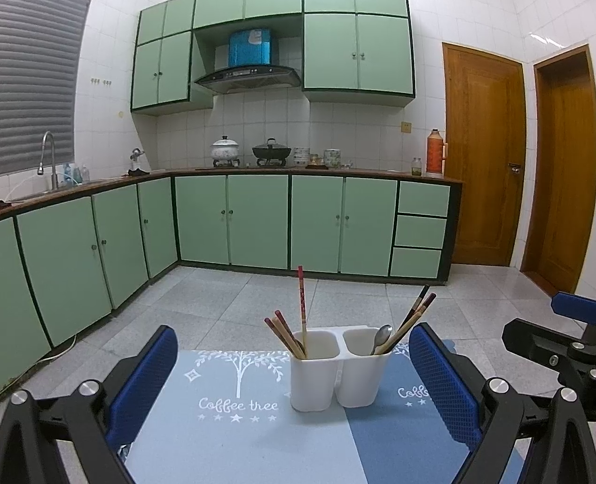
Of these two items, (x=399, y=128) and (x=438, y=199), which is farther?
(x=399, y=128)

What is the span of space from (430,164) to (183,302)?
1.943m

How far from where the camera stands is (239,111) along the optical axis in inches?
93.17

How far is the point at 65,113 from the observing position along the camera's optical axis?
4.530 feet

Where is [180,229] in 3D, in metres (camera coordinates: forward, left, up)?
(2.198, 0.947, 0.101)

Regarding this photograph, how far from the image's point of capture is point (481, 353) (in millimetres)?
1211

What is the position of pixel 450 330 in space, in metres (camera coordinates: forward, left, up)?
(1.441, -0.877, -0.505)

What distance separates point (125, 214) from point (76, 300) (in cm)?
62.8

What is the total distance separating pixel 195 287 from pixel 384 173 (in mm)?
1513

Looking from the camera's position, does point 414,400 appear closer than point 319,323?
Yes

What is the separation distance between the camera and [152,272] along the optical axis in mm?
1892

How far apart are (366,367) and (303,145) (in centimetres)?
222.3

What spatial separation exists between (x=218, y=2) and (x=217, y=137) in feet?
4.183

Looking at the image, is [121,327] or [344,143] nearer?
[121,327]

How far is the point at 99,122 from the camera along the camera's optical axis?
68.97 inches

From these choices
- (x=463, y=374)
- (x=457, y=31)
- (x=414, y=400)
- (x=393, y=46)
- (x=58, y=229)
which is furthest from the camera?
(x=457, y=31)

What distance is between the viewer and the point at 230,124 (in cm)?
240.9

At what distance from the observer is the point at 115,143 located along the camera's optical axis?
1972mm

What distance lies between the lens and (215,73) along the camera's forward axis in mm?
1849

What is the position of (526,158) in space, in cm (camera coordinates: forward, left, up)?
(201.2, -216.8, 79.5)

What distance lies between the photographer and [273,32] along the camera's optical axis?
197.3 centimetres

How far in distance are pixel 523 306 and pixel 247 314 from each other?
76.83 inches

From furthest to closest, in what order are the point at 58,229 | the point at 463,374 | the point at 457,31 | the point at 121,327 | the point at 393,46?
the point at 457,31, the point at 393,46, the point at 121,327, the point at 58,229, the point at 463,374
